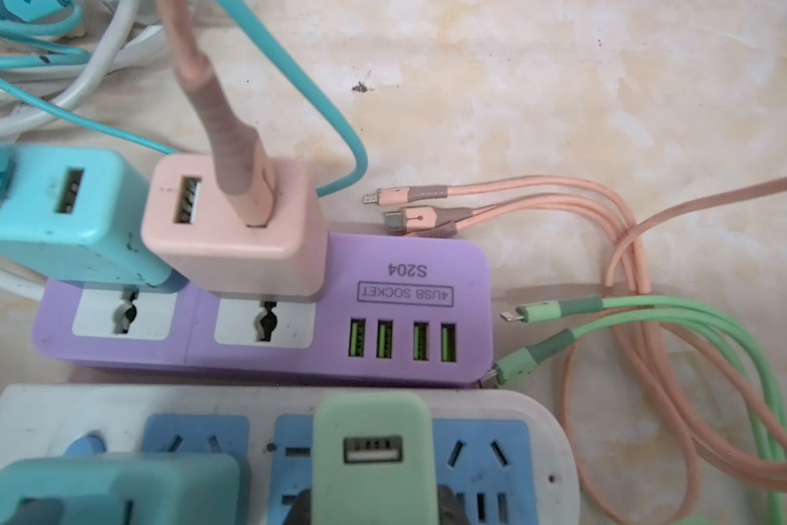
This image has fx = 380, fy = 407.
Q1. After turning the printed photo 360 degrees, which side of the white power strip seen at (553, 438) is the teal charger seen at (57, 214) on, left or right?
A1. left

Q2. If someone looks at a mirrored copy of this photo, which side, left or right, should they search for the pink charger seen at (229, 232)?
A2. right

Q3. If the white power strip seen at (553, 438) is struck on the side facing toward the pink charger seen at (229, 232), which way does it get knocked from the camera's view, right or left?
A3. right

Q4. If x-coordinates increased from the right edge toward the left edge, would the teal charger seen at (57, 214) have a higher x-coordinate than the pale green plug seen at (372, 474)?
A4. yes

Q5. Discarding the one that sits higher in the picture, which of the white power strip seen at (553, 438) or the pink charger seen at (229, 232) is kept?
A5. the white power strip

